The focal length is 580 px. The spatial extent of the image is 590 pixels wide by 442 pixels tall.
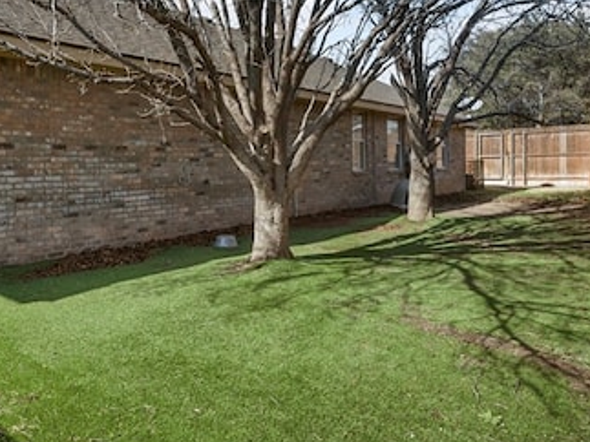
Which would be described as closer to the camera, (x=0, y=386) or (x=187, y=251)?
(x=0, y=386)

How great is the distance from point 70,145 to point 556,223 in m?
8.52

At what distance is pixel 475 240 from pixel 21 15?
24.6ft

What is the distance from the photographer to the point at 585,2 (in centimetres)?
882

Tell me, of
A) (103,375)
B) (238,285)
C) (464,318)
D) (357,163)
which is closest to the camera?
(103,375)

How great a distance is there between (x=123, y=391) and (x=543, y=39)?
49.9 feet

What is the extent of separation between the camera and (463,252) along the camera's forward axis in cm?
827

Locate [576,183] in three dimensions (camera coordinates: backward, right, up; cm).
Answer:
(-2312, 1027, 152)

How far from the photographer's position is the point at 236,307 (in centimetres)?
549

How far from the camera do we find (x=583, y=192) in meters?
18.3

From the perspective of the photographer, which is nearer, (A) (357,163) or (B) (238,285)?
(B) (238,285)

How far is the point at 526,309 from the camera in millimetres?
5491

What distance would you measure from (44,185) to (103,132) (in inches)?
51.0

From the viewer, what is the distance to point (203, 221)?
35.0ft

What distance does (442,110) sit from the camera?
25745 mm

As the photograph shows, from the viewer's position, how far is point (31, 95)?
7.52 meters

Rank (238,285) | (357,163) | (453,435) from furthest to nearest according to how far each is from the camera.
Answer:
(357,163)
(238,285)
(453,435)

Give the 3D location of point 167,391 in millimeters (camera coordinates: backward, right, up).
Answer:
(-3729, -817, -1057)

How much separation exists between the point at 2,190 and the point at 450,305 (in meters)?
5.61

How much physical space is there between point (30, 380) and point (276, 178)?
4.19 m

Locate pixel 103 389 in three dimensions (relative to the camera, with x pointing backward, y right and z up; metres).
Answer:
(-3.71, -1.23, -1.06)

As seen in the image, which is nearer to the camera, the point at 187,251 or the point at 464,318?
the point at 464,318

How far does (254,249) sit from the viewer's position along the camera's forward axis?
7.49 metres
